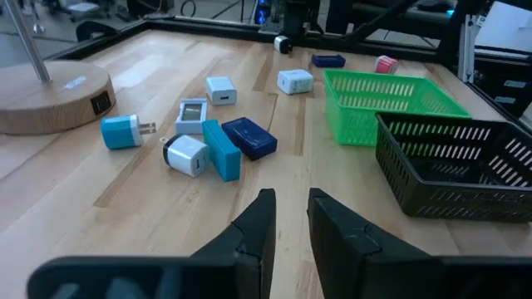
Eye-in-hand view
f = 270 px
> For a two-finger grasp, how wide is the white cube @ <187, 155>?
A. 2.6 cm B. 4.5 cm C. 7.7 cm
B
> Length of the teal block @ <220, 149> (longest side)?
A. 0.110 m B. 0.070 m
B
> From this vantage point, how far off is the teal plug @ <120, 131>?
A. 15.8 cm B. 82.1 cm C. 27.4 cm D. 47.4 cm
C
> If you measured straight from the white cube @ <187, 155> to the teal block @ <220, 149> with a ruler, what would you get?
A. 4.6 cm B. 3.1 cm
B
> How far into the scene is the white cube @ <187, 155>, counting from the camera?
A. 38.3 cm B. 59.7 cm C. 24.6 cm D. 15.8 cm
C
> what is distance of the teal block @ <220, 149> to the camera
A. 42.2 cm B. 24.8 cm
B
